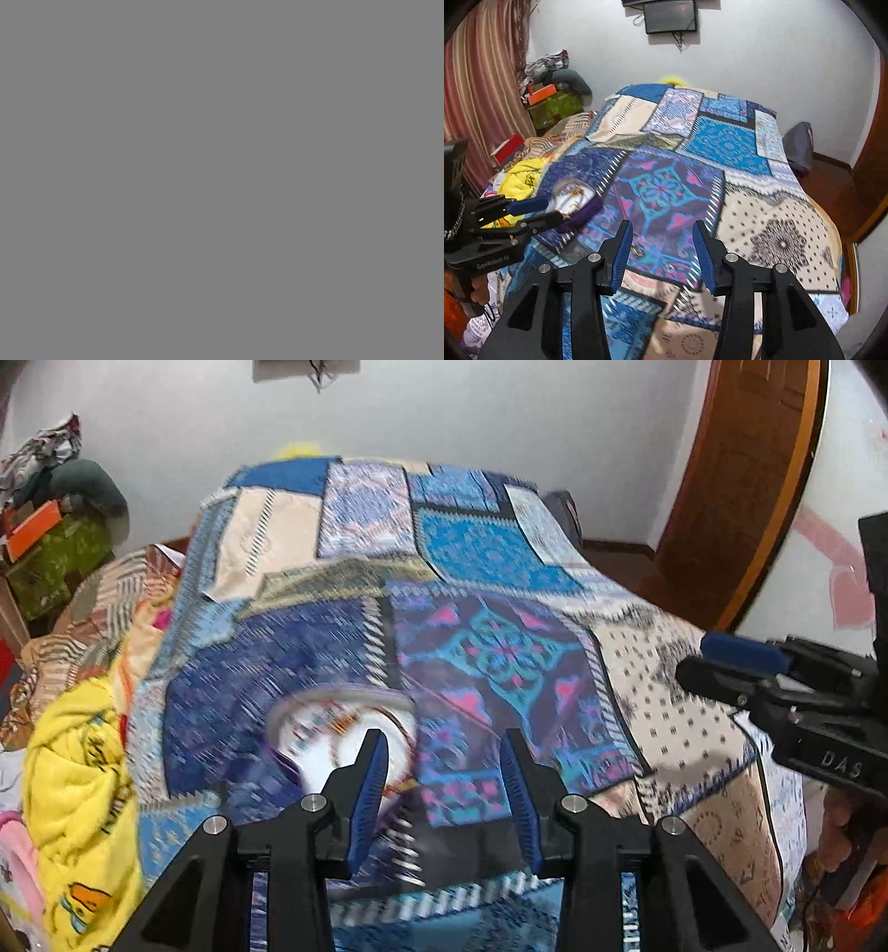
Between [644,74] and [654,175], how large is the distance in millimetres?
1342

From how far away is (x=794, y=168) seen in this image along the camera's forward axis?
0.993 metres

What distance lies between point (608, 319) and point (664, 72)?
151.9 centimetres

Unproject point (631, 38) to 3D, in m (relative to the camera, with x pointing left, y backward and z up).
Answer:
(0.244, -1.034, 1.216)

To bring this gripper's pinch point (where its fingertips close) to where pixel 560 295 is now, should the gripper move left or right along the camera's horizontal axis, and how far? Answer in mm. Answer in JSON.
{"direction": "left", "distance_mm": 50}

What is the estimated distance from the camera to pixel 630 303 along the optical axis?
0.170 meters

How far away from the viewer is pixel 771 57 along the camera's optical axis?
31.90 inches

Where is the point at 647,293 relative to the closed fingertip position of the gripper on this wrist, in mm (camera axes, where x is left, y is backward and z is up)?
(17, -55, -103)

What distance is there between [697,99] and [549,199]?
25.13 inches

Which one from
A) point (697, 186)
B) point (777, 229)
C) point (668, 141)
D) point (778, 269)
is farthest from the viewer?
point (668, 141)

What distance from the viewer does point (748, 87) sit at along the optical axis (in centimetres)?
107.6

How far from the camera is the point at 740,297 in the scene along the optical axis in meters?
0.051

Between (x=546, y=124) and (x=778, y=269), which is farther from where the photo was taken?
(x=546, y=124)

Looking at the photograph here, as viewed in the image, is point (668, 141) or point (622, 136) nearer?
point (668, 141)

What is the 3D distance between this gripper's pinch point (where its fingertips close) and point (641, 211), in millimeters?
142

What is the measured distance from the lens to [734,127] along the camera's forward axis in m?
0.556

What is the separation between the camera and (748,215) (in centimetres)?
24.4

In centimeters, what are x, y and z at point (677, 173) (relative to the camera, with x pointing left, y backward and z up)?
(-3.0, -31.4, 1.8)

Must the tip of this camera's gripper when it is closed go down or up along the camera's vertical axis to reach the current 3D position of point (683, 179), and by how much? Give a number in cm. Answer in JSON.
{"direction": "up", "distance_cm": 4.2}

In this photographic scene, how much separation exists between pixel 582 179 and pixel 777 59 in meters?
1.473

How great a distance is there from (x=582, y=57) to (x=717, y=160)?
170.5 centimetres

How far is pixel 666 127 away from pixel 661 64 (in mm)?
986

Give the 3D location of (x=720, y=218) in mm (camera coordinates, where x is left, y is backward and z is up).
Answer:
(-92, -249, -55)

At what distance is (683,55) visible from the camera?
1065mm

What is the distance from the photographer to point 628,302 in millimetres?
172

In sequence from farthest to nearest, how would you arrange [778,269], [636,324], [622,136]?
1. [622,136]
2. [636,324]
3. [778,269]

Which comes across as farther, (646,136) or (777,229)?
(646,136)
